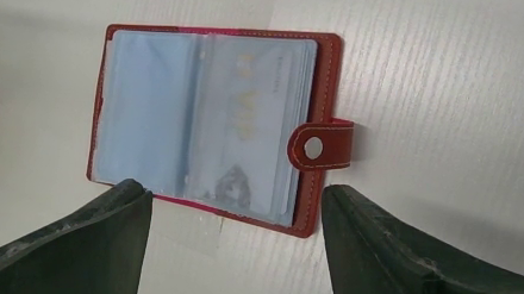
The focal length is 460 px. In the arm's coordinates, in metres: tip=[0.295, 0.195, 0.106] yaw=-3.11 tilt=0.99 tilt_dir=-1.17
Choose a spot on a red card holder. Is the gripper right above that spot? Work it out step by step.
Red card holder: pixel (320, 142)
Going straight down, the gripper lands at: (338, 179)
Offset right in the picture ≈ 0.003 m
Offset up in the picture ≈ 0.019 m
Picture right, in the arm's axes = (cos(yaw), sin(yaw)) = (cos(-3.11), sin(-3.11)) = (-1.000, -0.032)
Picture up, in the arm's axes = (-sin(yaw), cos(yaw)) = (0.032, -1.000)
Move = offset right × picture right + offset up × picture up = 0.003 × (-1.000, -0.032) + 0.019 × (0.032, -1.000) = (-0.002, -0.019) m
New position = tip + move = (0.295, 0.195) + (-0.002, -0.019) = (0.293, 0.176) m
Distance to move = √((-0.002)² + (-0.019)²) = 0.019 m
Lined up (within 0.02 m)? 0.019 < 0.02, so yes
